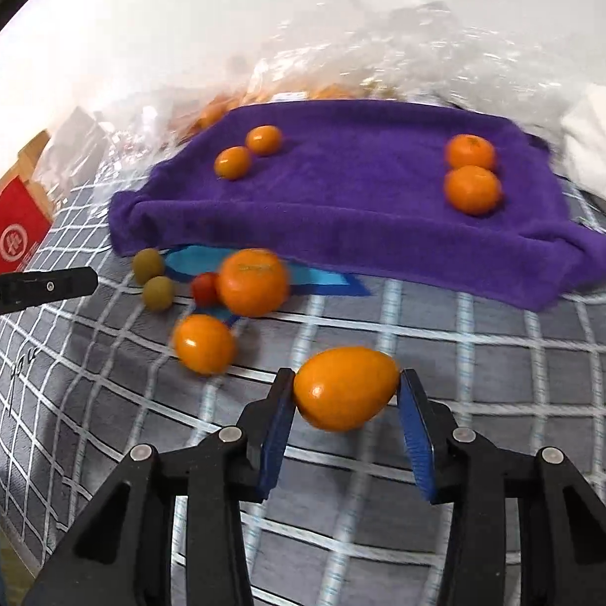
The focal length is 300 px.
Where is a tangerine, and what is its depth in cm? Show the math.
Location: (254, 285)
Endpoints: (253, 248), (253, 317)
Span in pixels = 317 − 248 = 69 px
Physical span ≈ 3.9 cm
Distance from the camera = focal length × physical span ÷ span in pixels = 300 × 3.9 ÷ 69 = 17.0 cm
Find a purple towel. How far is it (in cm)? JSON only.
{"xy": [350, 196], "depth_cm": 22.6}
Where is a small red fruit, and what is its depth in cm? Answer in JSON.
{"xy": [204, 283], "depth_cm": 17.0}
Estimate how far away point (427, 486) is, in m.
0.066
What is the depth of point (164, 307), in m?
0.176
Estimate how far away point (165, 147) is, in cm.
31.5
